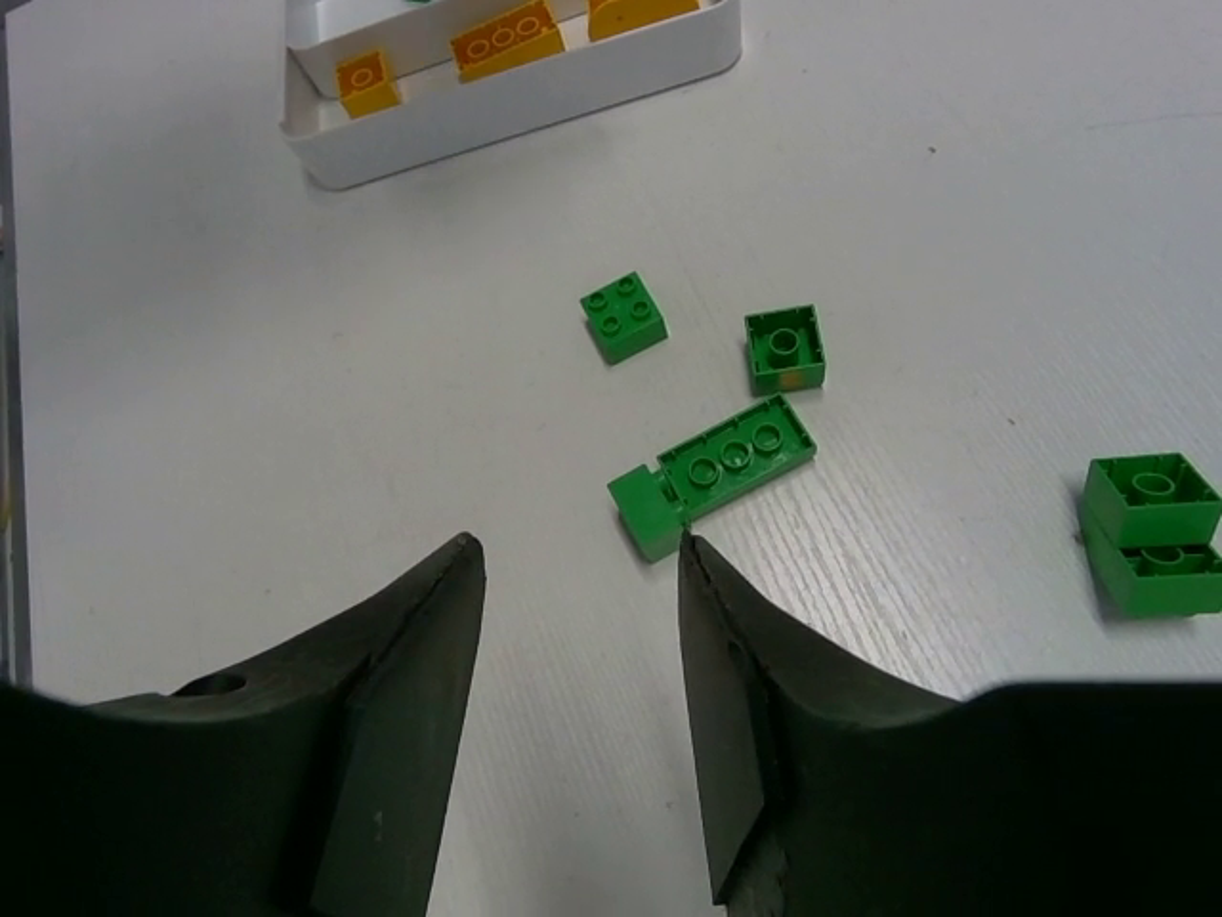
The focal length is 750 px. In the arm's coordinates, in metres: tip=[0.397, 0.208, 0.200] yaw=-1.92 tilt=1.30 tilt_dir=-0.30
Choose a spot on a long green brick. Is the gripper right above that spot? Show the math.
Long green brick: pixel (760, 444)
Where the gripper would land: (672, 678)
Offset right in the picture ≈ 0.043 m
Offset up in the picture ≈ 0.100 m
Picture right, in the arm's axes = (cos(yaw), sin(yaw)) = (cos(-1.92), sin(-1.92)) = (-0.342, -0.940)
Picture up, in the arm's axes = (-sin(yaw), cos(yaw)) = (0.940, -0.342)
Move = offset right × picture right + offset up × picture up = 0.043 × (-0.342, -0.940) + 0.100 × (0.940, -0.342) = (0.079, -0.075) m
New position = tip + move = (0.397, 0.208) + (0.079, -0.075) = (0.476, 0.133) m
Length of the move = √(0.079² + (-0.075)²) = 0.109 m
Lined up (within 0.02 m)? 0.109 ≥ 0.02, so no
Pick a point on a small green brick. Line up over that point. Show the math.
Small green brick: pixel (621, 310)
Where the gripper would land: (672, 678)
Offset right in the picture ≈ -0.019 m
Offset up in the picture ≈ 0.169 m
Picture right, in the arm's axes = (cos(yaw), sin(yaw)) = (cos(-1.92), sin(-1.92)) = (-0.342, -0.940)
Picture up, in the arm's axes = (-sin(yaw), cos(yaw)) = (0.940, -0.342)
Move = offset right × picture right + offset up × picture up = -0.019 × (-0.342, -0.940) + 0.169 × (0.940, -0.342) = (0.165, -0.040) m
New position = tip + move = (0.397, 0.208) + (0.165, -0.040) = (0.562, 0.168) m
Length of the move = √(0.165² + (-0.040)²) = 0.170 m
Lined up before moving (within 0.02 m)? 0.170 ≥ 0.02, so no
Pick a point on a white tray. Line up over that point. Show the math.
White tray: pixel (447, 115)
Where the gripper would land: (672, 678)
Offset right in the picture ≈ -0.117 m
Offset up in the picture ≈ 0.303 m
Picture right, in the arm's axes = (cos(yaw), sin(yaw)) = (cos(-1.92), sin(-1.92)) = (-0.342, -0.940)
Picture up, in the arm's axes = (-sin(yaw), cos(yaw)) = (0.940, -0.342)
Move = offset right × picture right + offset up × picture up = -0.117 × (-0.342, -0.940) + 0.303 × (0.940, -0.342) = (0.325, 0.006) m
New position = tip + move = (0.397, 0.208) + (0.325, 0.006) = (0.722, 0.214) m
Length of the move = √(0.325² + 0.006²) = 0.325 m
Lined up before moving (within 0.02 m)? 0.325 ≥ 0.02, so no
